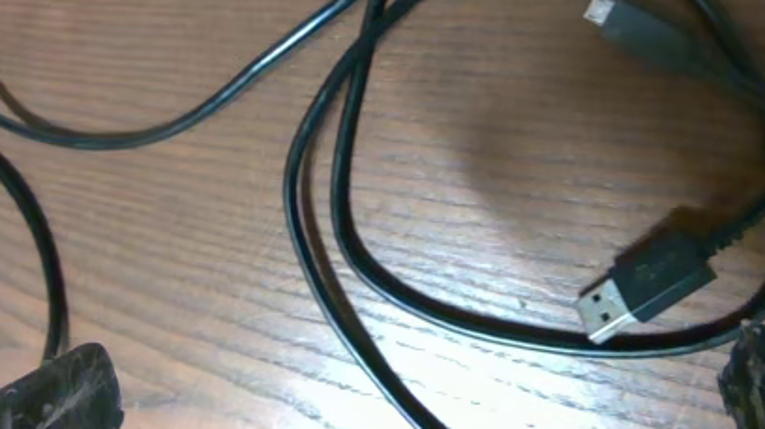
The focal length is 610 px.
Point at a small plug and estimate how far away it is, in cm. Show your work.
Location: (662, 272)
Edge pixels: (583, 321), (700, 246)
Size in the image = sqrt((700 - 583)^2 + (321 - 246)^2) = 139 px
Real size ≈ 3.3 cm
Distance from the camera = focal length * real size / size in the image = 610 * 3.3 / 139 = 14.5 cm
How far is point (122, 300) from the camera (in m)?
0.215
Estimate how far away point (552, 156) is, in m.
0.163
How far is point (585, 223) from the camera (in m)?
0.160
